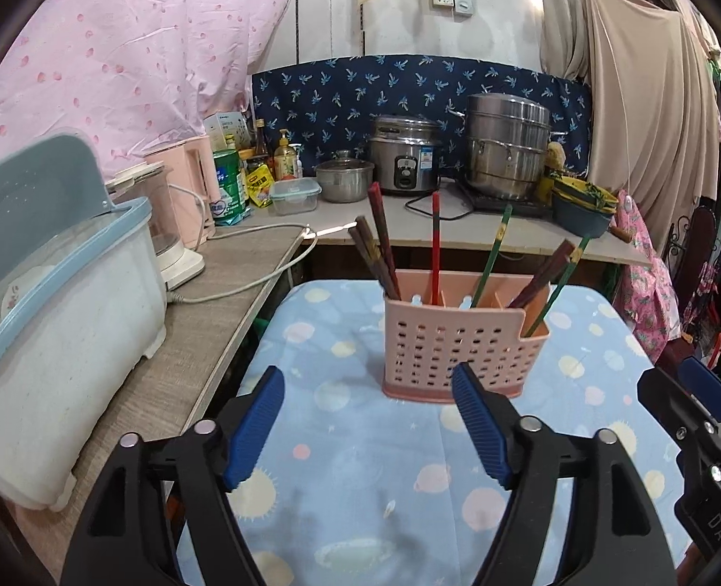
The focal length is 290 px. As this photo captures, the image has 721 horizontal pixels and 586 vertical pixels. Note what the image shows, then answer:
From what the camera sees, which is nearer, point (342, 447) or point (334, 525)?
point (334, 525)

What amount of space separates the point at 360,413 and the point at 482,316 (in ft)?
0.593

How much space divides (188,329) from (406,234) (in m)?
0.495

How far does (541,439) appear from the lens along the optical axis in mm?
61

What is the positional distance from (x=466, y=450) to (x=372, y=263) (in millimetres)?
226

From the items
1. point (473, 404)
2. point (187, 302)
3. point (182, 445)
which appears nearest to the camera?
point (182, 445)

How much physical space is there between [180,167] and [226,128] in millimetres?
513

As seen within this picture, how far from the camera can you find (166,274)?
0.430 metres

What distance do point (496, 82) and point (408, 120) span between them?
489 millimetres

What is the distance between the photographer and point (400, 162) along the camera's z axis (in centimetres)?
81.1

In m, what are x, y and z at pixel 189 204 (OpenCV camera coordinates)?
(-0.372, -0.191, 0.528)

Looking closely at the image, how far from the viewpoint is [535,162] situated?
67.9 centimetres

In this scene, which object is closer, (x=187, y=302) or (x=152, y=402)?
(x=152, y=402)

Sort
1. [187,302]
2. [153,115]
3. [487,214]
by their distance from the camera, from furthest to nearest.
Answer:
[487,214], [153,115], [187,302]

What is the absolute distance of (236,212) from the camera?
2.412 ft

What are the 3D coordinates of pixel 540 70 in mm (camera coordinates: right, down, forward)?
(805, -1000, 808)

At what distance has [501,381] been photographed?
0.990ft

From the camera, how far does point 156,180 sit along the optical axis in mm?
400

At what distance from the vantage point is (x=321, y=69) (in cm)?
87.1

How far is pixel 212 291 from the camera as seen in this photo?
0.431 metres

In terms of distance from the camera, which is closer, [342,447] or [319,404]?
[342,447]

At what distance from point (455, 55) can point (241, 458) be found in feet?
4.507

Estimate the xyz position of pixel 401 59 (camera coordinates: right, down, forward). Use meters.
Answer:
(0.151, -0.878, 0.819)
